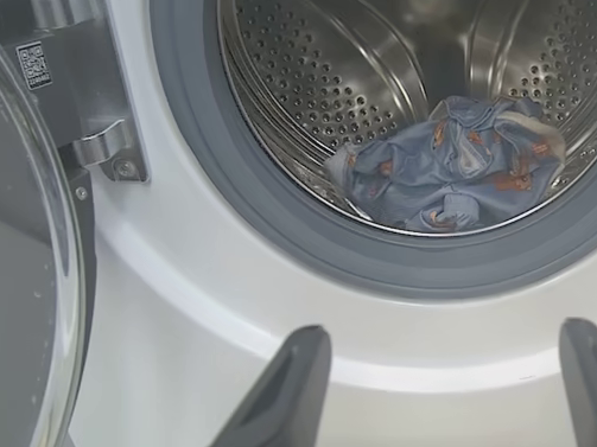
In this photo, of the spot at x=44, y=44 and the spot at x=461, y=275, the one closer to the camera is the spot at x=44, y=44.
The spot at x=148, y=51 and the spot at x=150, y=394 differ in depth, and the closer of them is the spot at x=148, y=51.
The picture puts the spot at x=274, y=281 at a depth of 42.3 cm.
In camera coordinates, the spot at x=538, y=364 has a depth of 41.4 cm.
